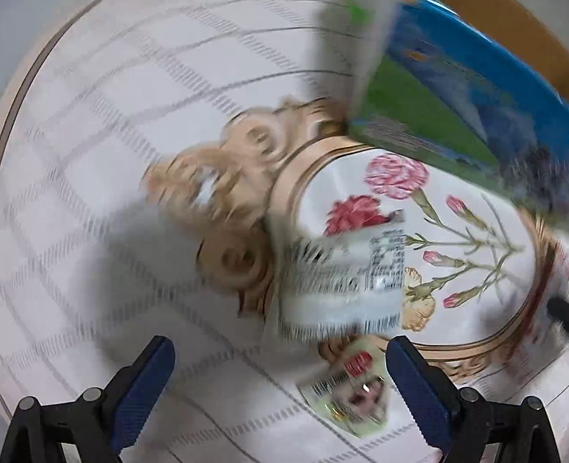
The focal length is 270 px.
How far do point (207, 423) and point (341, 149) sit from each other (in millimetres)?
203

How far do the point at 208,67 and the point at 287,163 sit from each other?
10.0 centimetres

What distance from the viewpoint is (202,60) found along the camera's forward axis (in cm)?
16.7

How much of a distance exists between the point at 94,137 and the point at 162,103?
0.185ft

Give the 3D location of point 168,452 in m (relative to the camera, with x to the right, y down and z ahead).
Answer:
(-0.086, 0.159, 0.131)

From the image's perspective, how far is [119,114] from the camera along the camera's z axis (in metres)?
0.15

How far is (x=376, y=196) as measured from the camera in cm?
16.3

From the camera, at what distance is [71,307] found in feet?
0.47

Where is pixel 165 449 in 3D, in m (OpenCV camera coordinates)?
(-0.088, 0.157, 0.132)

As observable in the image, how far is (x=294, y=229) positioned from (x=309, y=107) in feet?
0.28

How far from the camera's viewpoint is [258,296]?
15.3cm

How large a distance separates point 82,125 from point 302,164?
16.9cm

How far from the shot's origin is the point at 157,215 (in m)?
0.15

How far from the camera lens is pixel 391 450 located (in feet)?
0.47

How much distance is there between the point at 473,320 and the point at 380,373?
8.6 cm

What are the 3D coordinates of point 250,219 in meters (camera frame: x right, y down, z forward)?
(-0.020, -0.007, 0.157)

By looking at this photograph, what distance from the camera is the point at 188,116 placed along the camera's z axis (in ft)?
0.52

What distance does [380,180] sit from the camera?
164mm
